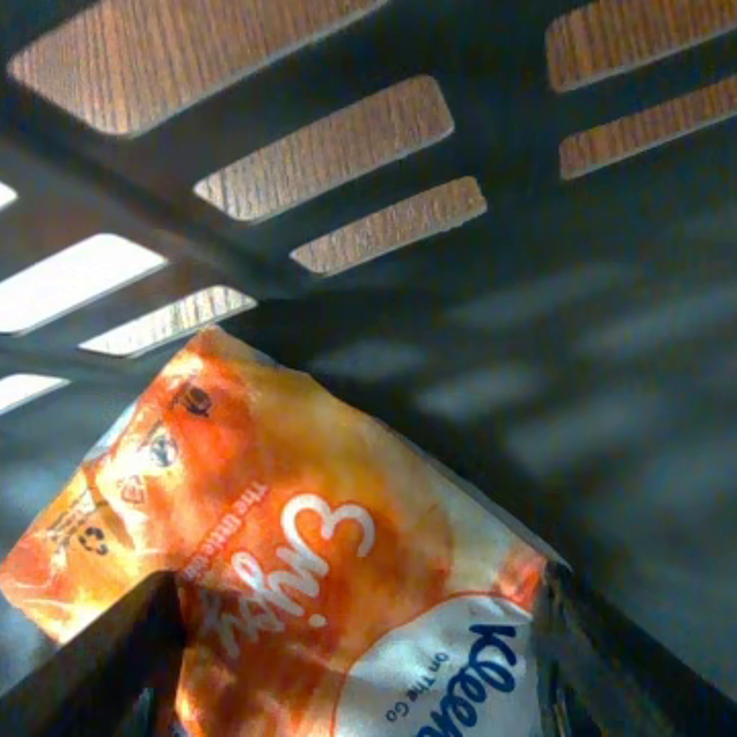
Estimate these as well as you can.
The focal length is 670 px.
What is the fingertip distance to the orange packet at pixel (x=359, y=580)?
0.7 cm
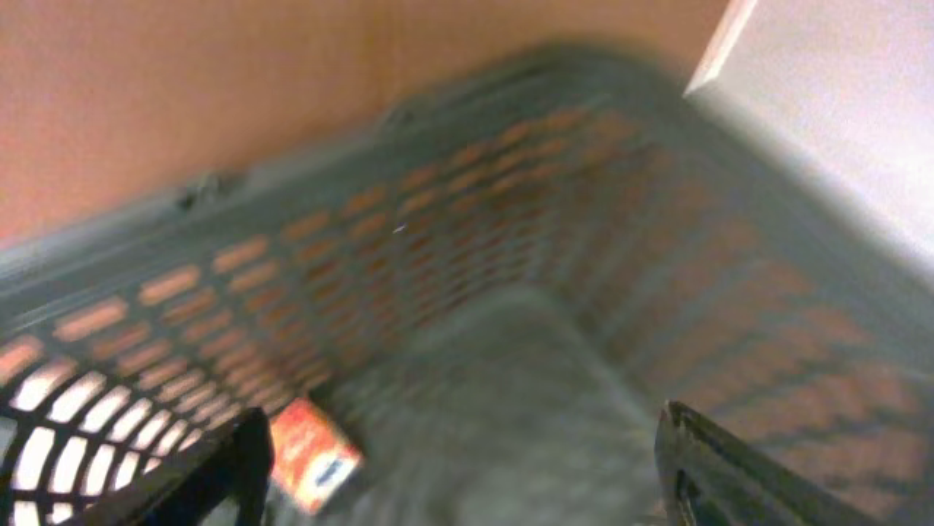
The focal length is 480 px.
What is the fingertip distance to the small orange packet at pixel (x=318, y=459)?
32.3 cm
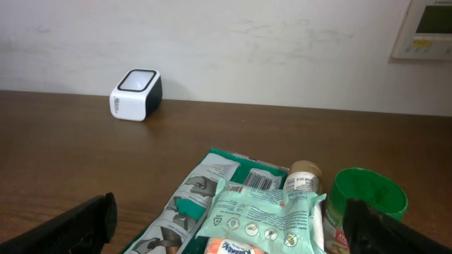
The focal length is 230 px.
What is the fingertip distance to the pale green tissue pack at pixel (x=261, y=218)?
15.1 cm
